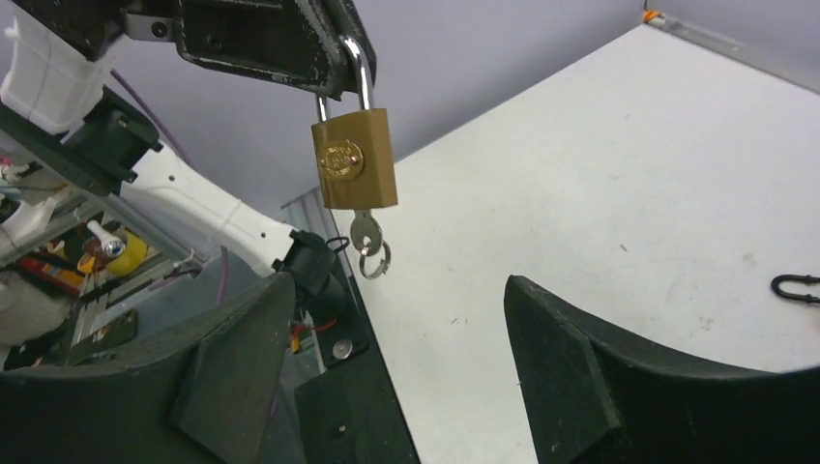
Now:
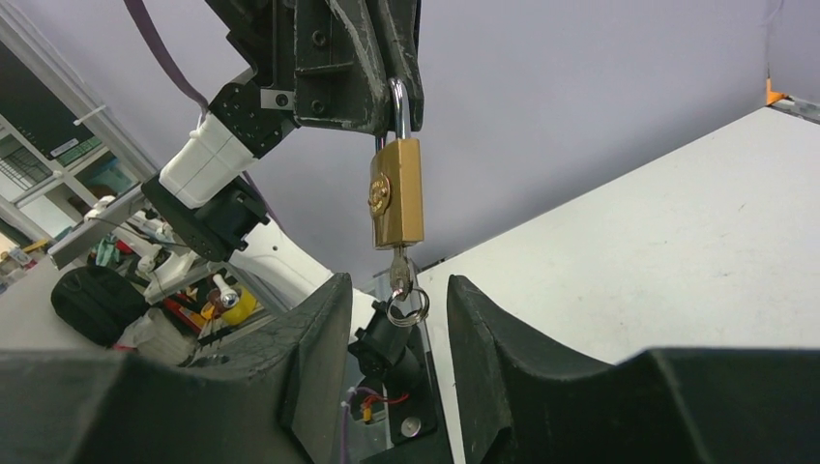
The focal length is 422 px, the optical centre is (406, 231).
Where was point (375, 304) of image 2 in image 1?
[293, 233]
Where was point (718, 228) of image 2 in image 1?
[609, 137]
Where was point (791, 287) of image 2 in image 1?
[666, 184]
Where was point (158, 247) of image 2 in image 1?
[1, 197]
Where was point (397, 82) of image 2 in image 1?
moved
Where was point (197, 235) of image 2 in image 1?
[71, 167]
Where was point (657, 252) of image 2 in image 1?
[558, 162]
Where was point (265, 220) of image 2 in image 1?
[157, 147]
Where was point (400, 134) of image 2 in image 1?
moved
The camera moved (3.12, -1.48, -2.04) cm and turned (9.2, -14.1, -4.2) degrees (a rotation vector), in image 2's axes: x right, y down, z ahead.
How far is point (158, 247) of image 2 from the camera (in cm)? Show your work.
In image 1: (1, 197)
Lens distortion: small
With the camera's turn undone = (1, 197) rotated by (-9.2, 14.1, 4.2) degrees = (167, 244)
Shift in x = 167 - 158 = 9 px, too small to triangulate
Depth ~ 138.0 cm
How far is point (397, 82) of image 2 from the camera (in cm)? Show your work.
In image 1: it moved, so can't triangulate
Depth ~ 14.1 cm
